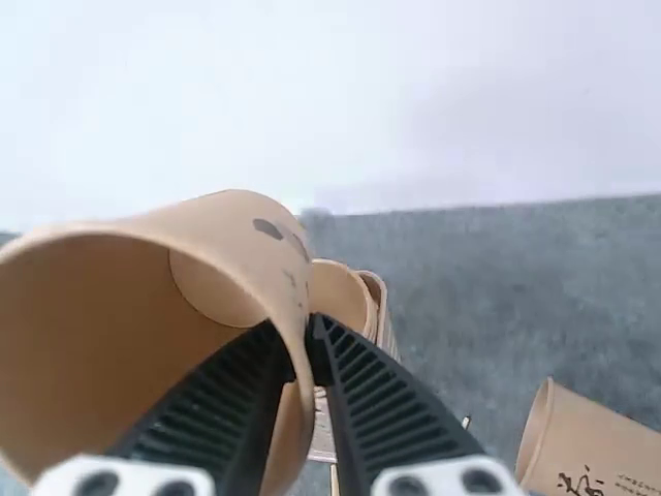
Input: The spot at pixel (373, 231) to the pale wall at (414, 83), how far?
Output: 17.4cm
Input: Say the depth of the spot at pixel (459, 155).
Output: 42.9cm
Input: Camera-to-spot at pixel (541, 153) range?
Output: 41.8cm
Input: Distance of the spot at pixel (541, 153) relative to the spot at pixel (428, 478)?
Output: 40.1cm
